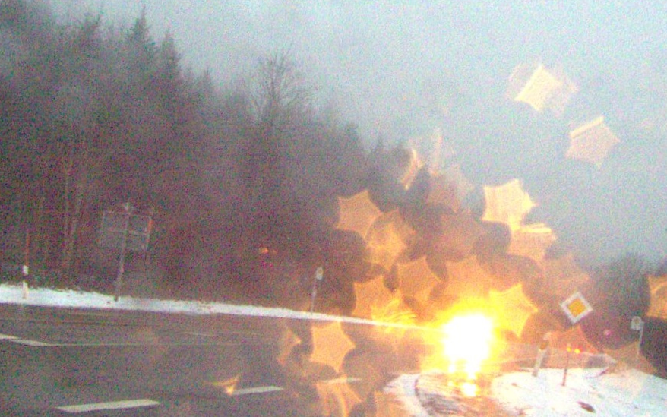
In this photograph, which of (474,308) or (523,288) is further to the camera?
(474,308)

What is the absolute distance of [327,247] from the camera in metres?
62.2

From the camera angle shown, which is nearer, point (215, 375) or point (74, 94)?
point (215, 375)

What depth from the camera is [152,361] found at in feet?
39.0

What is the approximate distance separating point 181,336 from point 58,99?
56.9 ft

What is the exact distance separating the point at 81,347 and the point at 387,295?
6602cm

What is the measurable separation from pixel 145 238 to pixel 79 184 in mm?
7662

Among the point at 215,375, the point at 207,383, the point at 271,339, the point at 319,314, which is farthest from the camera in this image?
the point at 319,314

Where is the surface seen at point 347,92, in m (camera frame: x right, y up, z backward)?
(0.03, 0.24, -1.64)

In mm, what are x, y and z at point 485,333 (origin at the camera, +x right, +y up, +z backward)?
(9183, -7301, -44899)

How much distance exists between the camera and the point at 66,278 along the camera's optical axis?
3043cm

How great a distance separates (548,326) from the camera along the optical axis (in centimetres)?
1806

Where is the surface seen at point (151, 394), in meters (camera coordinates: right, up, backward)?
(-2.23, -2.20, -8.99)

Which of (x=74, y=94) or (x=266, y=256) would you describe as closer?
(x=74, y=94)

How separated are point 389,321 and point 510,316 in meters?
50.3

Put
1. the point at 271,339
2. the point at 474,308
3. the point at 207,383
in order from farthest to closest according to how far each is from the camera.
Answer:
1. the point at 474,308
2. the point at 271,339
3. the point at 207,383

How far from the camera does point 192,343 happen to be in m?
16.1

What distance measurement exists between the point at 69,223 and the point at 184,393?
25.2m

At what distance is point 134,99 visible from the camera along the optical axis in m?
32.3

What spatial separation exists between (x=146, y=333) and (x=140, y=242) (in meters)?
11.5

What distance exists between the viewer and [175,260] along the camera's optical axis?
160 ft

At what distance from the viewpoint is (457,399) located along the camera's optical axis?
1187cm

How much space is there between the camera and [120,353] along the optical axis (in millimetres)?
12203
